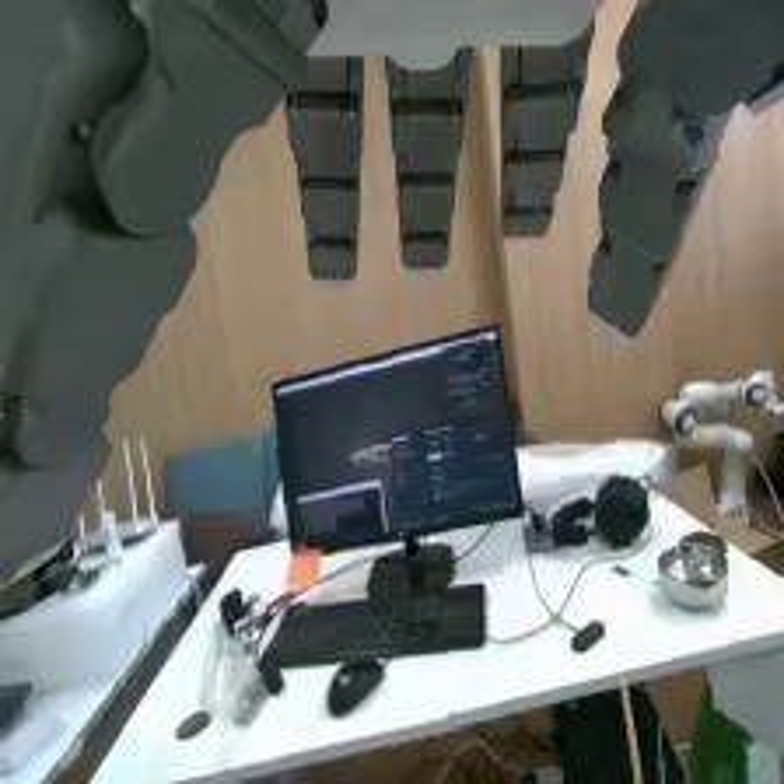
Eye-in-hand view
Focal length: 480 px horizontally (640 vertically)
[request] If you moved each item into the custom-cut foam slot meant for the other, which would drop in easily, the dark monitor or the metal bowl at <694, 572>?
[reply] the metal bowl
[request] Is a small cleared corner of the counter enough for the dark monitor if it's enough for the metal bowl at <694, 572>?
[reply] no
